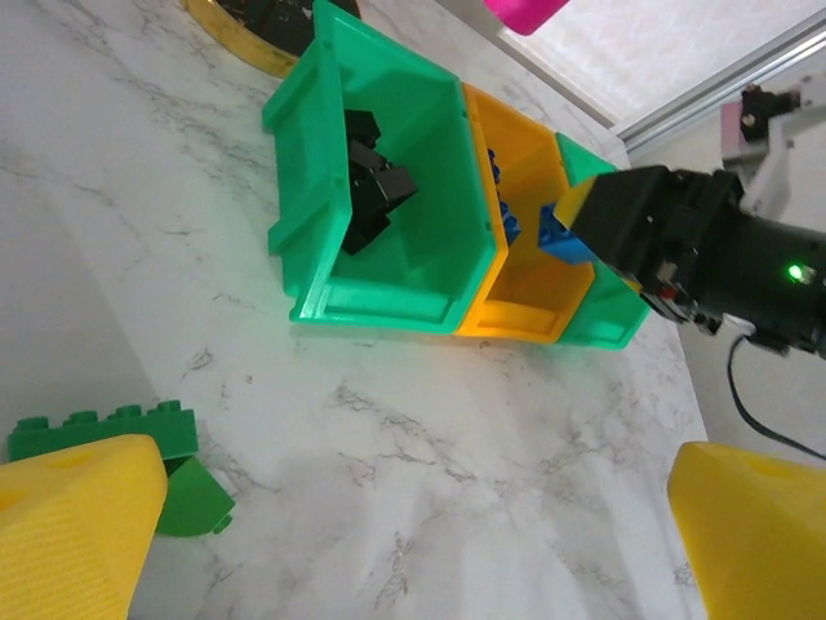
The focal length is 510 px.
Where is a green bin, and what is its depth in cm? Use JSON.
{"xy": [359, 76], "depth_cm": 33.5}
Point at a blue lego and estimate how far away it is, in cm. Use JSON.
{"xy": [558, 239], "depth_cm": 34.7}
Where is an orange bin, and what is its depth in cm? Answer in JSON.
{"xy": [529, 274], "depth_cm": 43.8}
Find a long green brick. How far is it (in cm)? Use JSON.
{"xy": [171, 425], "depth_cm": 20.9}
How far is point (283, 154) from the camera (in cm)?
32.4
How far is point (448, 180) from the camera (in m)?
0.350
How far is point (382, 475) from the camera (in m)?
0.305
